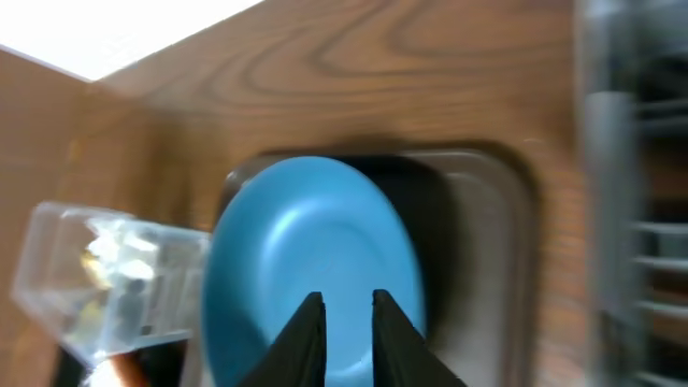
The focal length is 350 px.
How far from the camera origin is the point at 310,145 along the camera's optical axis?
0.328m

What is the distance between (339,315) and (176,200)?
300 mm

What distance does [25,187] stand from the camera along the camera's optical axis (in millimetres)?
724

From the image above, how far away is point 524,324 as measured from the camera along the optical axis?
190 millimetres

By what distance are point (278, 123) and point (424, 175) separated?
0.592 feet

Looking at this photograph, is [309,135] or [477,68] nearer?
[477,68]

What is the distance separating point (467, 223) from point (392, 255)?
55mm

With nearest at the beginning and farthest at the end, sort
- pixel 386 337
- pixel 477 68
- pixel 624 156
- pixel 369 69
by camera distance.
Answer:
1. pixel 386 337
2. pixel 624 156
3. pixel 477 68
4. pixel 369 69

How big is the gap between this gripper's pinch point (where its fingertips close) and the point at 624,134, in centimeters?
10.7

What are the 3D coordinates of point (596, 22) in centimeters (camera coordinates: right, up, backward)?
(8.6, 5.7, -11.7)

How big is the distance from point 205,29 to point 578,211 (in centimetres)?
52.1

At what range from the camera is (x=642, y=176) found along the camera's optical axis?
17.2cm

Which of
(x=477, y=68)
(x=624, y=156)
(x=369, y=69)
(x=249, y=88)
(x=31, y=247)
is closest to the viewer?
(x=624, y=156)

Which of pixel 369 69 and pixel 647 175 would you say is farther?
pixel 369 69

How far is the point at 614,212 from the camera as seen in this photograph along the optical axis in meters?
0.113

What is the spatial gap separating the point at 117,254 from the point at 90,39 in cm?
45.4

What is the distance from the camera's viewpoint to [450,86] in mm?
254

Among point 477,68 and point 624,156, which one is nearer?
point 624,156

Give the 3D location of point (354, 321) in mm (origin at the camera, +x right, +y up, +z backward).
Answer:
(10, -96, -258)

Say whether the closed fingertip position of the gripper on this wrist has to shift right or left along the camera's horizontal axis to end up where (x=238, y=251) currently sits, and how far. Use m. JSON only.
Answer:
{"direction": "left", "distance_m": 0.090}

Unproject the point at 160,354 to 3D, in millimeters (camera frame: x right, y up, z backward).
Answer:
(-195, -176, -374)

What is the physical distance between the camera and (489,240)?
0.211 meters

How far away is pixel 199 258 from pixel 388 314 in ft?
1.078

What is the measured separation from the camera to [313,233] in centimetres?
29.6

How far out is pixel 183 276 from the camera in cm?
35.1

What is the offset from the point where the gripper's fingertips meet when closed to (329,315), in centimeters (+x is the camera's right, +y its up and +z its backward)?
(-0.9, -6.2, -17.8)

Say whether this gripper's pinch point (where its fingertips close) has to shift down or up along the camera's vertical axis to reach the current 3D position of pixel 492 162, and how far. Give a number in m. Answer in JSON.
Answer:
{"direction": "up", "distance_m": 0.053}
